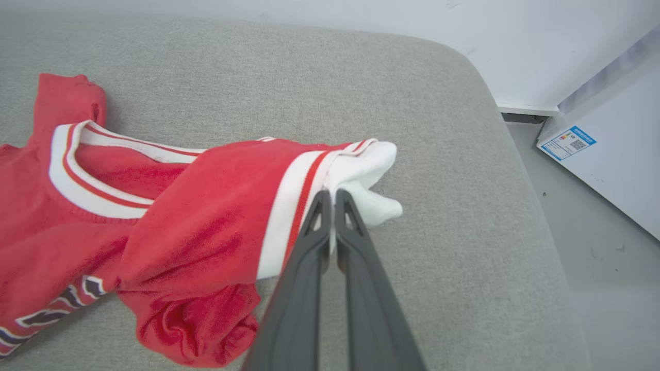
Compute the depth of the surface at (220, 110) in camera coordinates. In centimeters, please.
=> 23.7
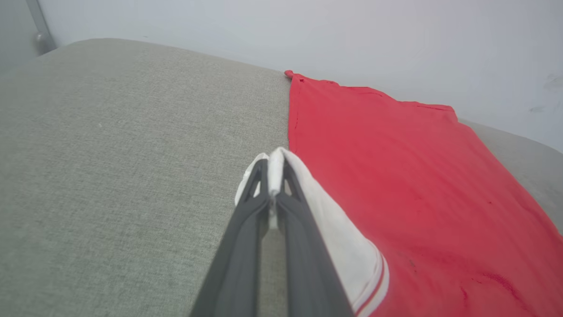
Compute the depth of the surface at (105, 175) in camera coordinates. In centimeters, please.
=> 20.0
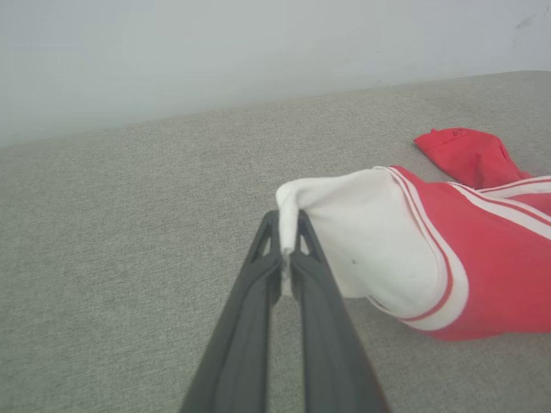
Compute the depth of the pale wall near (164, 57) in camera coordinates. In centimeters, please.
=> 45.5
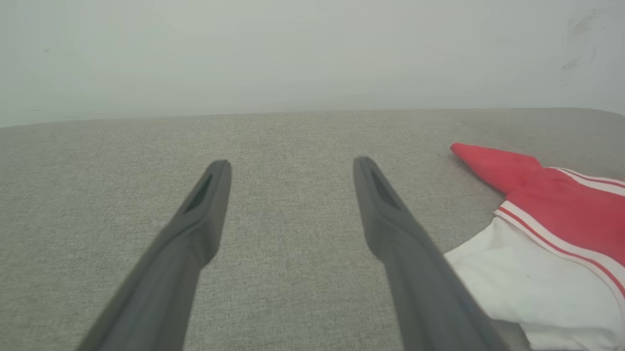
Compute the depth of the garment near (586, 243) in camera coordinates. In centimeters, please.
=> 22.4
